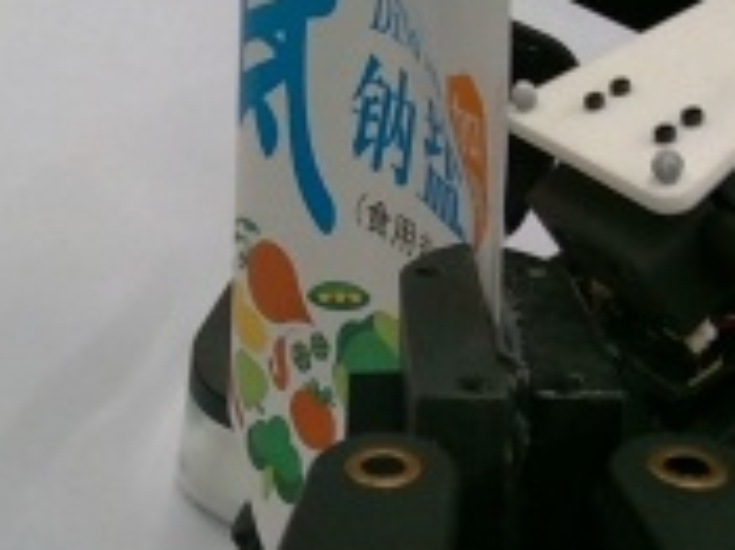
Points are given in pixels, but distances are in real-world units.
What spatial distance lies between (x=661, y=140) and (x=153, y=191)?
267 millimetres

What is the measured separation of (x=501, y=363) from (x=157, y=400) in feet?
0.87

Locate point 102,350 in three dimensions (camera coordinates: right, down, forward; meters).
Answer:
(-0.099, 0.029, 0.344)

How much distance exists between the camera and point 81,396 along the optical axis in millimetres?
330

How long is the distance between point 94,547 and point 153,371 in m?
0.07

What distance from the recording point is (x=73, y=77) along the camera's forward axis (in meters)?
0.43

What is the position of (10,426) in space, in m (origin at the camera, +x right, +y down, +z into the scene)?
(-0.124, 0.053, 0.317)

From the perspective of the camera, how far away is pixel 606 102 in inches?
7.52

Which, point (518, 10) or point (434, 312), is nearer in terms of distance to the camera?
point (434, 312)

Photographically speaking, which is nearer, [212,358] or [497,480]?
[497,480]

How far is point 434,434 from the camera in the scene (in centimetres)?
8.2

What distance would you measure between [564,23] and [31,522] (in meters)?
0.41

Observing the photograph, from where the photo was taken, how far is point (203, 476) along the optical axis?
0.30m

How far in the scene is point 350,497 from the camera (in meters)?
0.07

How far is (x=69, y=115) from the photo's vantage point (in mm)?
415

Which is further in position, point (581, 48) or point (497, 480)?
point (581, 48)

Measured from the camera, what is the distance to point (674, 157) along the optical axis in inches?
6.64

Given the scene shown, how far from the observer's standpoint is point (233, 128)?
432 mm

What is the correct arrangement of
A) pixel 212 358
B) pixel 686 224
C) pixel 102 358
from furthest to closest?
1. pixel 102 358
2. pixel 212 358
3. pixel 686 224

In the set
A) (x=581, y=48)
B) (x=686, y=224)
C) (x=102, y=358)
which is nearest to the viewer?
(x=686, y=224)

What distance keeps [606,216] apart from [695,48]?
45 millimetres

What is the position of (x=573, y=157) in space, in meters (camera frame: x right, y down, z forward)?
(0.042, -0.024, 0.184)

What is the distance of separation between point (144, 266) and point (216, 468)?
0.11m
